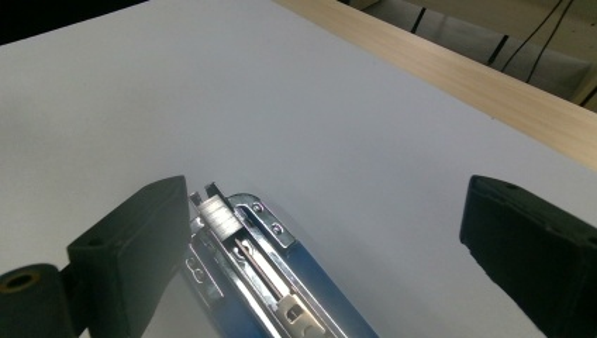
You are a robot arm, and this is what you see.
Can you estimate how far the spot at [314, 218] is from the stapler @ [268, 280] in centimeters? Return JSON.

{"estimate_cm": 5.9}

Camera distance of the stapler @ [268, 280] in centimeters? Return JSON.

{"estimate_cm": 13.3}

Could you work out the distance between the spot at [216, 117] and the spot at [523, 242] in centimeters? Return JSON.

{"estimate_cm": 21.6}

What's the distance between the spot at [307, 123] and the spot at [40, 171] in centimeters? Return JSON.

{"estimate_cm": 19.3}

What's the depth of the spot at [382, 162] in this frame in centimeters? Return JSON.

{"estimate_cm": 21.0}

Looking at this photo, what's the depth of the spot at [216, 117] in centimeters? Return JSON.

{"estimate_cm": 24.3}

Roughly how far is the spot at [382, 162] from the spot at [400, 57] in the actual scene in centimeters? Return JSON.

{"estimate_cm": 17.4}

